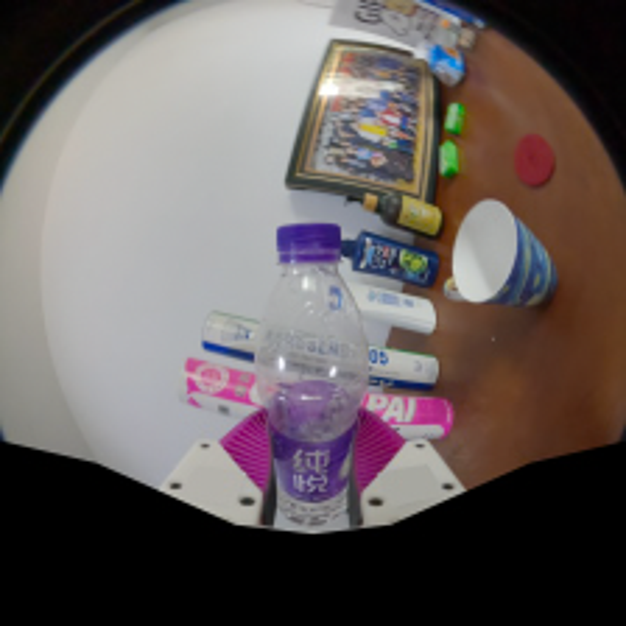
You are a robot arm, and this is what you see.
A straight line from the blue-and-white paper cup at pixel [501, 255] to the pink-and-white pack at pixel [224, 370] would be 31.7cm long.
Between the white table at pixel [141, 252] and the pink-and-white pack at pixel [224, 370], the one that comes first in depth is the pink-and-white pack.
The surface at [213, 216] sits 57.3cm from the camera.
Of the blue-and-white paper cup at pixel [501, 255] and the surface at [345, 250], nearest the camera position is the blue-and-white paper cup at pixel [501, 255].
